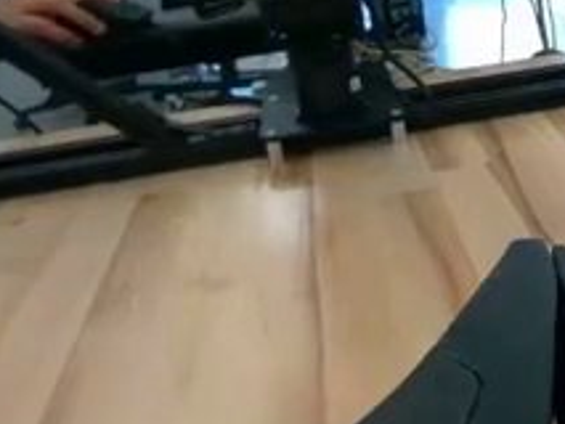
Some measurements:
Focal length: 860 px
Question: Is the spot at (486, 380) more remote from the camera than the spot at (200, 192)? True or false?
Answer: False.

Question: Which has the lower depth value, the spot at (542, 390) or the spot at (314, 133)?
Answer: The spot at (542, 390).

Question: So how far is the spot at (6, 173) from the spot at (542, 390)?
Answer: 747 mm.

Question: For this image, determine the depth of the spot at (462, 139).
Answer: 712 mm.

